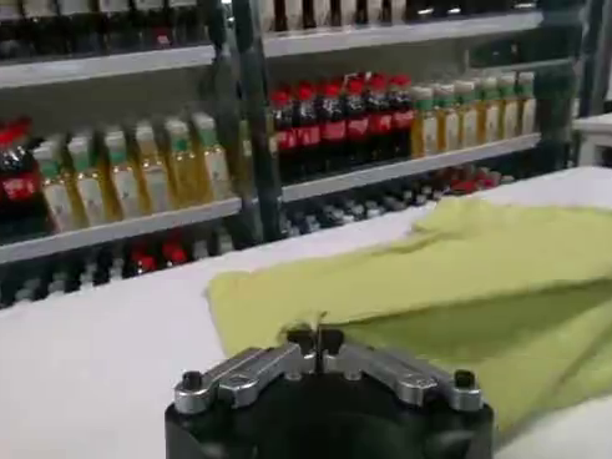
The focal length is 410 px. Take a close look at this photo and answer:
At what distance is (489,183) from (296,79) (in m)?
0.71

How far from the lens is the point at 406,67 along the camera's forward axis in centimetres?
149.1

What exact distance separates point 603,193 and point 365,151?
2.113 feet

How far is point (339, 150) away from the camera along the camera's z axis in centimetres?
115.0

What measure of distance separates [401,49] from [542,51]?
0.43m

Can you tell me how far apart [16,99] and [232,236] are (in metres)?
0.68

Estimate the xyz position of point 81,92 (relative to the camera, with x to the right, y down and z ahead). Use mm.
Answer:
(-626, -380, 1121)

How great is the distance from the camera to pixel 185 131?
0.99 m

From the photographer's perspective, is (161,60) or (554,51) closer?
(161,60)

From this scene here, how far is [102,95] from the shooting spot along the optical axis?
1.14m

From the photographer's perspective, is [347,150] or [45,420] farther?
[347,150]

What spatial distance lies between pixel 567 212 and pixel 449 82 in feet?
2.73

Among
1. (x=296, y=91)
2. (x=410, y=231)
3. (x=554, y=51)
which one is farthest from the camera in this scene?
(x=554, y=51)

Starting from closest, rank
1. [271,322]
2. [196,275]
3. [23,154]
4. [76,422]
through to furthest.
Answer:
[76,422] → [271,322] → [196,275] → [23,154]

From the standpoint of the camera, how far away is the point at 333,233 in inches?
22.52

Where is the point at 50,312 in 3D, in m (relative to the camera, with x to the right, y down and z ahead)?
(-0.280, 0.091, 0.436)

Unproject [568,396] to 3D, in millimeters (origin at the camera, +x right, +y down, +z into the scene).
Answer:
(168, 107, 267)

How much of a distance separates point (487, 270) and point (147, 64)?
817 mm

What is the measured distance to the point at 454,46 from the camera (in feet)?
5.08

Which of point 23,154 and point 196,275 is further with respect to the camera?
point 23,154

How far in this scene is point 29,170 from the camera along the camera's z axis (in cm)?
88.0

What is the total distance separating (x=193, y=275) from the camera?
1.606 ft

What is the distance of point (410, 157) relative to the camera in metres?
1.22
